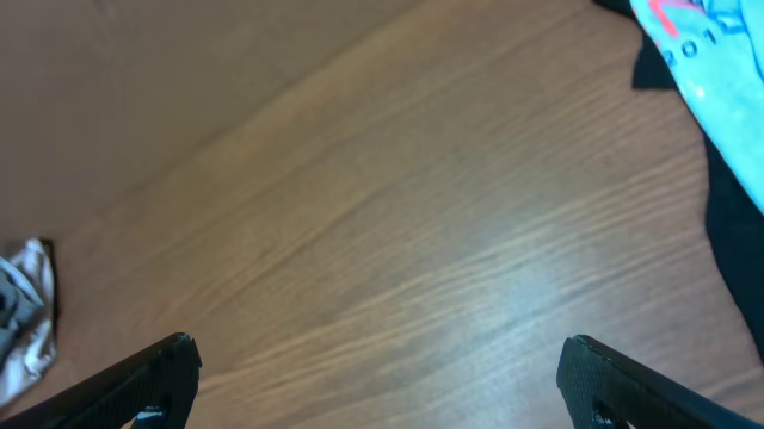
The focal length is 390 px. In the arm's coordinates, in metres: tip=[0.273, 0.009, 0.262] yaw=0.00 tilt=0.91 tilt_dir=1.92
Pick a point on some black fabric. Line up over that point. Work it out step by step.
Black fabric: at (733, 215)
Spot straight below the gripper: (508, 374)
Offset right in the image ≈ 0.181 m
Offset up in the image ≈ 0.113 m
Image right, in the arm's axes = (cos(yaw), sin(yaw)) = (cos(0.00), sin(0.00)) = (1.000, 0.000)
Image up, in the arm's axes = (-sin(yaw), cos(yaw)) = (0.000, 1.000)
Move = offset right * image right + offset up * image up = 0.181 * (1.000, 0.000) + 0.113 * (0.000, 1.000) = (0.181, 0.113) m
Goal = tip + move = (0.273, 0.009) + (0.181, 0.113) = (0.454, 0.122) m
Distance to move = sqrt(0.181^2 + 0.113^2) = 0.213 m
Lined up before the move (within 0.02 m)? 0.213 >= 0.02, so no
